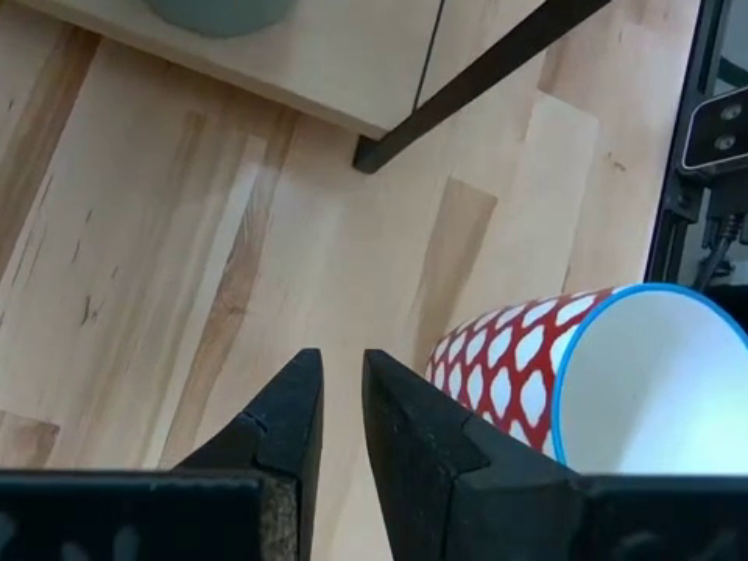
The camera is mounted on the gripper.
The side offset from the fingertips to the dark metal bar at pixel x=491, y=69 works out to 46 mm to the right.
Measured along the approach axis, the fingertips are short of the dark metal bar at pixel x=491, y=69 by 66 mm.
In the pointing direction, the distance still to close between the jaws and the red-patterned white mug is 84 mm.
To line up with the red-patterned white mug, the gripper must shift right.
